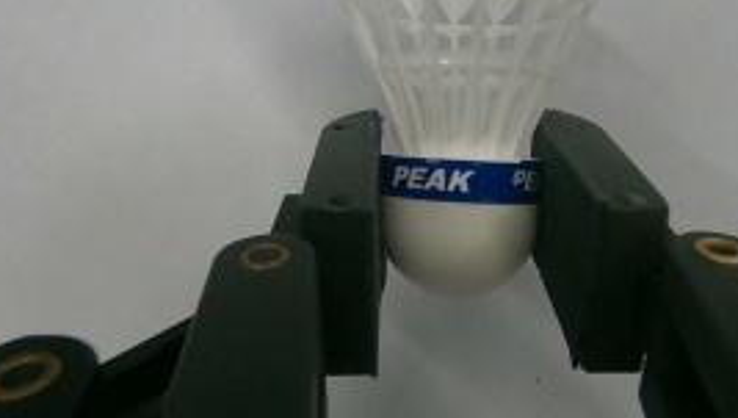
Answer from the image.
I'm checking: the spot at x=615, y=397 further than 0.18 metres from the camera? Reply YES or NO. NO
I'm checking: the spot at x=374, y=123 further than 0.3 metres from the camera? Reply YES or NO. NO
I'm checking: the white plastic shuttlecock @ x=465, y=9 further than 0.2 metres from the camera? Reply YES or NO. NO
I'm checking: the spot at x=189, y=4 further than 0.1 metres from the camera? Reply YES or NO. YES
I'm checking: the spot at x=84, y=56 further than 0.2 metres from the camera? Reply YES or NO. NO
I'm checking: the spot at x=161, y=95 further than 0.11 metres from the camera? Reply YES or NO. YES
